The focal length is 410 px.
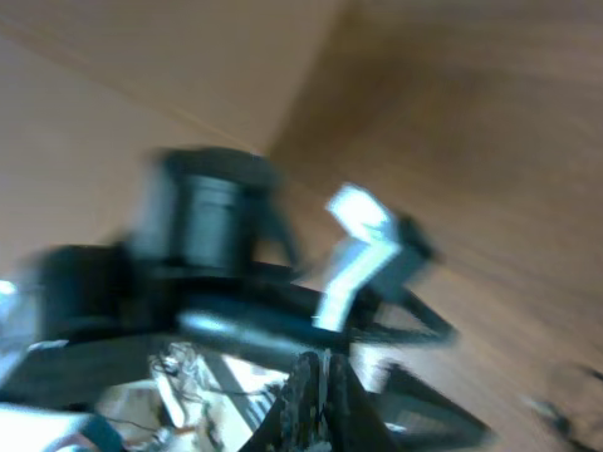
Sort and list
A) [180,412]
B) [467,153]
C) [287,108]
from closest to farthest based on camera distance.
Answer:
1. [467,153]
2. [287,108]
3. [180,412]

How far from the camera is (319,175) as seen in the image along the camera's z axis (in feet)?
2.497

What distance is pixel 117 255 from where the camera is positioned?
256mm

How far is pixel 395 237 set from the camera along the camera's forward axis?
0.717ft

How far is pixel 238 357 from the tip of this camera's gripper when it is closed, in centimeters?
16.3

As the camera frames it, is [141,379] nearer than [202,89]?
Yes

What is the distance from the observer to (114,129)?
0.735 meters

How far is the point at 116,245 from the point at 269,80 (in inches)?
25.92

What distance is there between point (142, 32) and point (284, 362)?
662 millimetres

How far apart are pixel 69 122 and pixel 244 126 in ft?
1.021

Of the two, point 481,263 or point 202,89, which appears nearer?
point 481,263

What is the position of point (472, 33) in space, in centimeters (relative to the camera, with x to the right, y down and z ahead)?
(26.0, -29.3, 59.9)

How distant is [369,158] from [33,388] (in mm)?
571

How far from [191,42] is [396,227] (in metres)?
0.664

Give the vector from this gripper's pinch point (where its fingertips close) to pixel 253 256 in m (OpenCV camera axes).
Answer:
(-0.033, -0.017, 0.143)

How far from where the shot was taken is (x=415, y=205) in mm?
586

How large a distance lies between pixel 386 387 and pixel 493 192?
1.271 feet

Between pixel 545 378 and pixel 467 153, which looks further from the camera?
pixel 467 153

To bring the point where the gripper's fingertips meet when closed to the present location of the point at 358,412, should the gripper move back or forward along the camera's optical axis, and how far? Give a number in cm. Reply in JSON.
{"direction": "back", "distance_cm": 3.0}

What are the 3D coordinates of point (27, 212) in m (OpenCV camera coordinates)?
(-0.465, -0.022, 0.717)

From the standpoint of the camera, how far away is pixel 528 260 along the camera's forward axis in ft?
1.476

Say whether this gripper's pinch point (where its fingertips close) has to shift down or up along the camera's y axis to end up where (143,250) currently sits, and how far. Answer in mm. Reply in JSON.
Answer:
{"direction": "up", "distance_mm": 22}

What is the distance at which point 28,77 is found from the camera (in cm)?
64.6

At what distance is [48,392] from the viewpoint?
0.201 metres

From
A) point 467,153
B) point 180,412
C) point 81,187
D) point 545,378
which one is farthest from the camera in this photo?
point 180,412

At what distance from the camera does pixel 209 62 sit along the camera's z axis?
0.768 m

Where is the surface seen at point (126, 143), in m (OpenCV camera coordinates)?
(-0.315, -0.149, 0.754)
